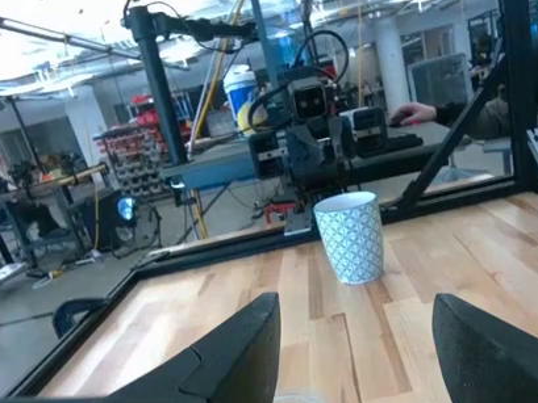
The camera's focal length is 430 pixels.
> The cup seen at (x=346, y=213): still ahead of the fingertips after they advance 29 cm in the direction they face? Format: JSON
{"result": true}
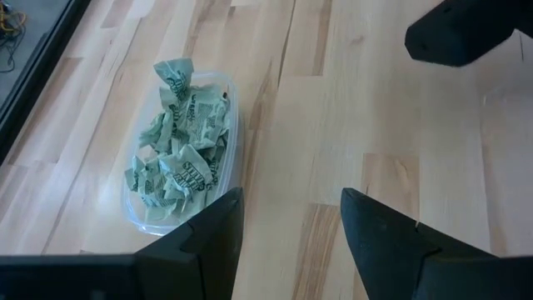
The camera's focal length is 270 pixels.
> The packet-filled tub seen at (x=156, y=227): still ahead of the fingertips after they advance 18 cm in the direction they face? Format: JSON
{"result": false}
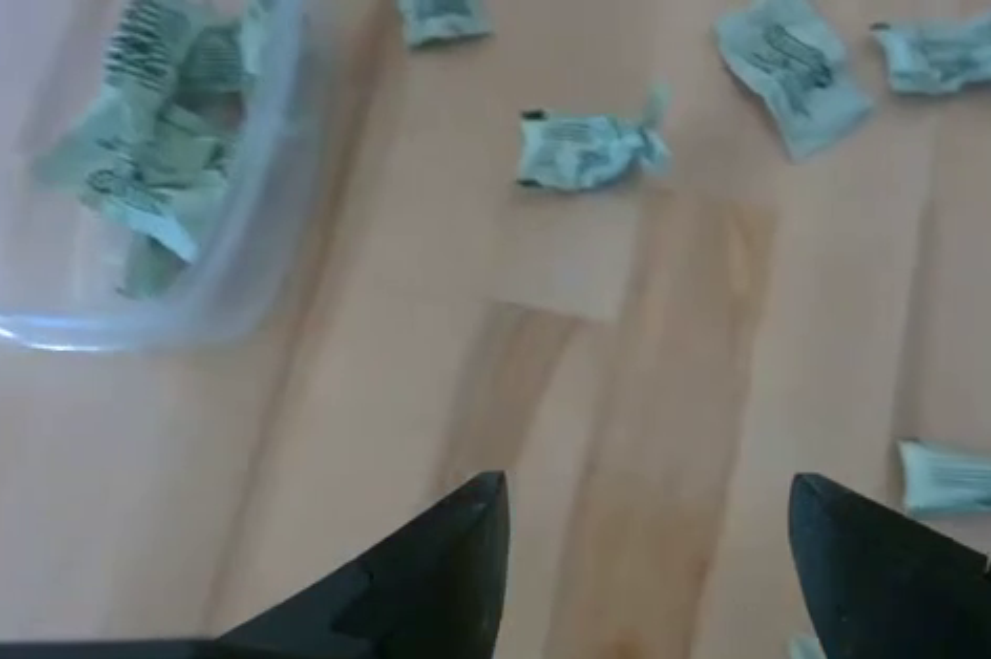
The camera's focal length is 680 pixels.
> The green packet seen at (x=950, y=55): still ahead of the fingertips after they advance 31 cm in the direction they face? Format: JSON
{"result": false}
